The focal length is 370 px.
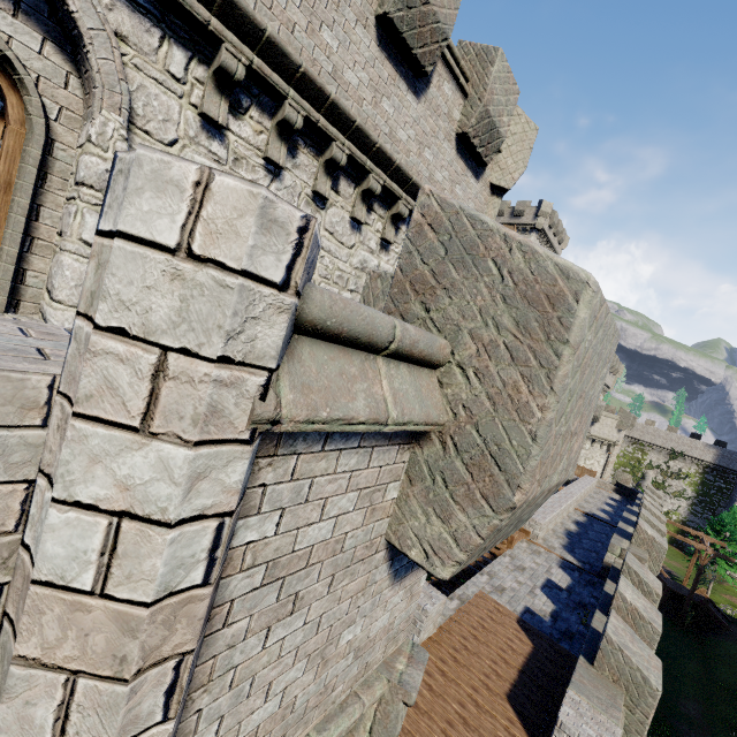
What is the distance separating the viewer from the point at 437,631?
986cm

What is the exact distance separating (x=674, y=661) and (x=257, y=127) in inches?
1680

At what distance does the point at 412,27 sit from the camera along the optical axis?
6.13 metres

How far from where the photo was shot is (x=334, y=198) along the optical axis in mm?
6785

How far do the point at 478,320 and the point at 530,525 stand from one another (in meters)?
19.1

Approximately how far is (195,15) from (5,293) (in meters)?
3.86

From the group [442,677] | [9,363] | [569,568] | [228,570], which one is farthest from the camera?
[569,568]

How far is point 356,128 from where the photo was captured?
626cm

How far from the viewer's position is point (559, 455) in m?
2.23

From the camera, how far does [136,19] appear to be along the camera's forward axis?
413 centimetres

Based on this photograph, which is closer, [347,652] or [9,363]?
[9,363]

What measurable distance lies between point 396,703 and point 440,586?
14.7m

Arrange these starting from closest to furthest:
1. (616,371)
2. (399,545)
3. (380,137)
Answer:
(399,545)
(380,137)
(616,371)

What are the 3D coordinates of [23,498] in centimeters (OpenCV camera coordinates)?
(-115, 43, 122)

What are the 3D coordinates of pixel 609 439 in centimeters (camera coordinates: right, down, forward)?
(2496, 733, 3812)

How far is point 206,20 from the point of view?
4363mm

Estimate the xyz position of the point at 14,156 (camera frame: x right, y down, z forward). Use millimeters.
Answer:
(-3885, -2331, 4043)

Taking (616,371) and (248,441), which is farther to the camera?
(616,371)

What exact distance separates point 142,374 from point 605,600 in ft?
51.9

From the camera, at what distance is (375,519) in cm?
216

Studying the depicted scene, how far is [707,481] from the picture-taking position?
54375mm

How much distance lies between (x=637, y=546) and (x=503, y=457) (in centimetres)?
1966

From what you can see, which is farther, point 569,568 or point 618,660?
point 569,568
